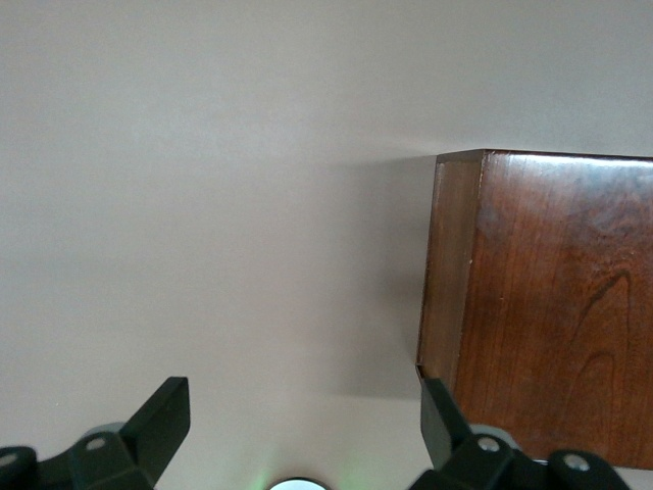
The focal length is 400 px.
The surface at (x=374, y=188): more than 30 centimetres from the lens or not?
Yep
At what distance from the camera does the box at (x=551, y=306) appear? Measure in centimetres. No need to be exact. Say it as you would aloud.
Forty-one centimetres
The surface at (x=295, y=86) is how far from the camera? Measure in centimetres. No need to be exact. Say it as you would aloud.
Fifty-eight centimetres
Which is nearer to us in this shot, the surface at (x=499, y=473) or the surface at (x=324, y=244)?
The surface at (x=499, y=473)
